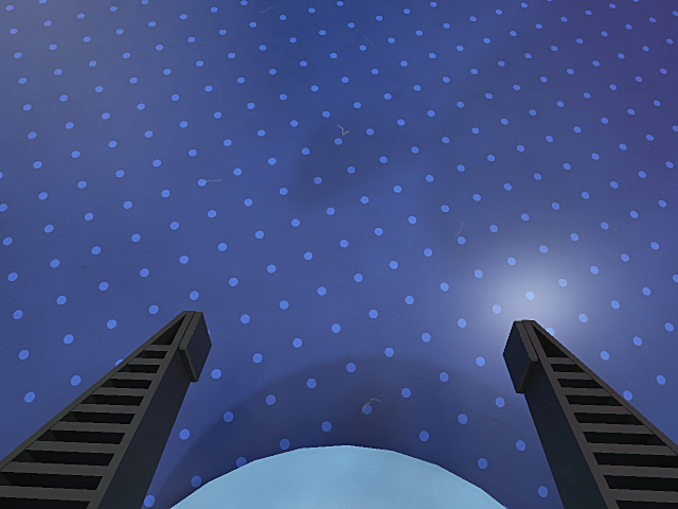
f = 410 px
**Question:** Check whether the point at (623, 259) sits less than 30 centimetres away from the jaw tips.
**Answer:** Yes

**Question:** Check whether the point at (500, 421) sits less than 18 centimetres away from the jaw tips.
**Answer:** Yes

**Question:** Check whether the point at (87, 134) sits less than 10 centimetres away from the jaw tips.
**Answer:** No

